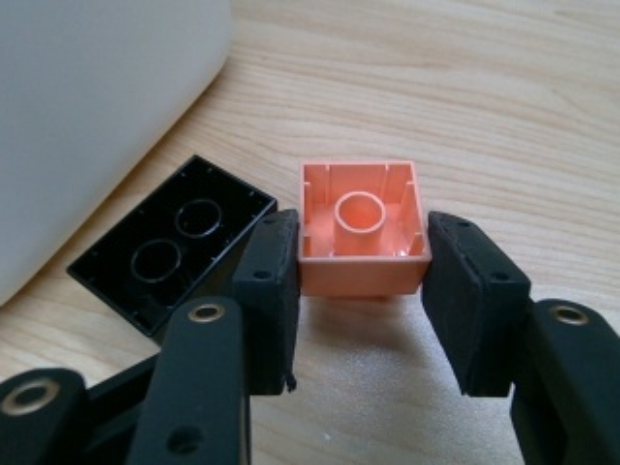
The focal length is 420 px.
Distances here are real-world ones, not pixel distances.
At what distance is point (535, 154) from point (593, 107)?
3.9 cm

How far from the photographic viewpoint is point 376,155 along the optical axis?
0.155 metres

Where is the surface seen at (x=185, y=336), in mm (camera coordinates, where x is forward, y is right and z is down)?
(65, -19, 16)

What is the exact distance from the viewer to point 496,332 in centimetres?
7.3

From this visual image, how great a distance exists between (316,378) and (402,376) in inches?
0.90

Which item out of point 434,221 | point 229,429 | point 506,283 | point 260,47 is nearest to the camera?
point 229,429

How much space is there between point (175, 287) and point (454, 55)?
0.515 ft

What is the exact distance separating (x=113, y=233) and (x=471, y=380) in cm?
9.2

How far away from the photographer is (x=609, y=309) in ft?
0.388

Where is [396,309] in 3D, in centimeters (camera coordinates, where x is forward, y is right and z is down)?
(12.2, 2.5, 2.2)

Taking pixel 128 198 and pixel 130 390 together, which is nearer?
pixel 130 390

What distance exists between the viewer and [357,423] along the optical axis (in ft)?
0.349

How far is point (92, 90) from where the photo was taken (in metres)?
0.116

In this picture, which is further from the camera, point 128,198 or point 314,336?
point 128,198

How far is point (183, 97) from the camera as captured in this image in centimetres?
15.4

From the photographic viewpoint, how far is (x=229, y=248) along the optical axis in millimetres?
100

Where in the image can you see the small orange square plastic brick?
[365,227]

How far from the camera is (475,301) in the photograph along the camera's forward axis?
2.86 inches

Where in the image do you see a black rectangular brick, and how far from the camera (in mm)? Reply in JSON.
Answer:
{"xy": [173, 241], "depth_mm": 114}
